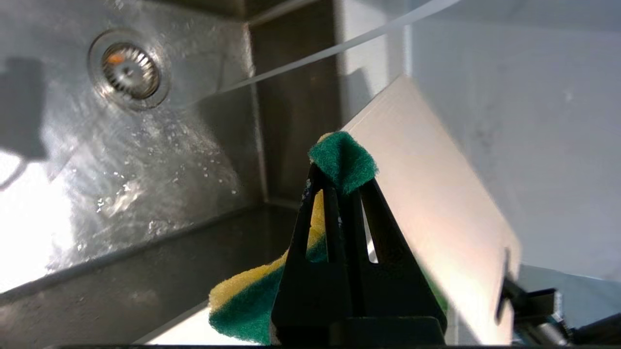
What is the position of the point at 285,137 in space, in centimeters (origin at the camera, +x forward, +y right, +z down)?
(62.4, -4.6, -8.0)

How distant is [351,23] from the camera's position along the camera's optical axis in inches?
22.73

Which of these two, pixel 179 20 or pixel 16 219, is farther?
pixel 179 20

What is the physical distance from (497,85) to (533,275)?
1.151 feet

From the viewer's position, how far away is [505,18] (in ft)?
1.732

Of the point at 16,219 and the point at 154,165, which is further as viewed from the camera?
the point at 154,165

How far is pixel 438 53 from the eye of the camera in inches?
23.57

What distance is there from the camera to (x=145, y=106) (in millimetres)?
491

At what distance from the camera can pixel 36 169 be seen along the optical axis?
1.275ft

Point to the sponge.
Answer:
(342,159)

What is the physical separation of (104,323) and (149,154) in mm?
256

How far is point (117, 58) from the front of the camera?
0.459m

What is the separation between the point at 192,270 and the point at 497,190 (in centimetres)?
55.4

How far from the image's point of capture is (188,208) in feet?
1.780

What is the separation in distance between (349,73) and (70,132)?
0.415m

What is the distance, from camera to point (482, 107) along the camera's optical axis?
579mm

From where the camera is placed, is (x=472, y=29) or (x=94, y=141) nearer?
(x=94, y=141)

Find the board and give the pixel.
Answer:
[436,203]

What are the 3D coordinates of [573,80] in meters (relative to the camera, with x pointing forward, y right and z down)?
(0.499, 0.420, -0.155)
